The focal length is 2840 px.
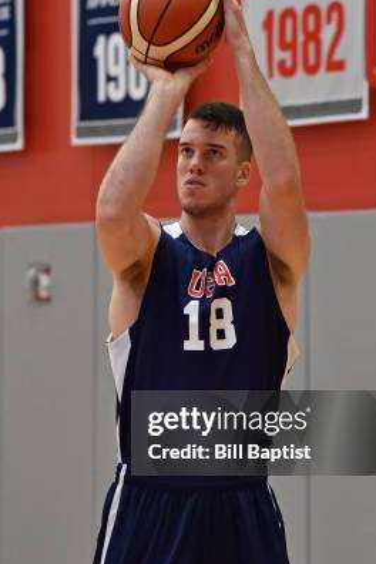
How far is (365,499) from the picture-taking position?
45.0ft

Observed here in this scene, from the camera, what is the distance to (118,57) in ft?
52.9

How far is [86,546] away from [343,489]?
2.18 metres

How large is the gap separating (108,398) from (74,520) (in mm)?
733

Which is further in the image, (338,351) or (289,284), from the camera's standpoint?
(338,351)

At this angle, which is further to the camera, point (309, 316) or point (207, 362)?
point (309, 316)

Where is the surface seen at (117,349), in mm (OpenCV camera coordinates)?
(-165, 158, 6641)

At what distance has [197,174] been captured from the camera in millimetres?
6652

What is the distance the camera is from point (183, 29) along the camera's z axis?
658cm

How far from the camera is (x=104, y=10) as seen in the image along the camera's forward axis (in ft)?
53.2

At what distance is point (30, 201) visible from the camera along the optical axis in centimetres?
1696

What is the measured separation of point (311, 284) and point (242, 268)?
294 inches

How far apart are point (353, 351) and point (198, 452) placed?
23.8 ft

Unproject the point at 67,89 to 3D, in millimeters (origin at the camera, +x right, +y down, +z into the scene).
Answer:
(-711, -1139, 16782)

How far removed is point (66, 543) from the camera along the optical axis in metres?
15.7

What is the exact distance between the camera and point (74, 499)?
15623 mm

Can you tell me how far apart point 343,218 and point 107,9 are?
286 centimetres

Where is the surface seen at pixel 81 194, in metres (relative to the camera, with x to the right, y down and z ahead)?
(-0.62, -0.51, 16.52)

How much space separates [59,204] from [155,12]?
1008cm

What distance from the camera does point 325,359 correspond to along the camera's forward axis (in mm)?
13991

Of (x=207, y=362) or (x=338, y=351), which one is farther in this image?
(x=338, y=351)
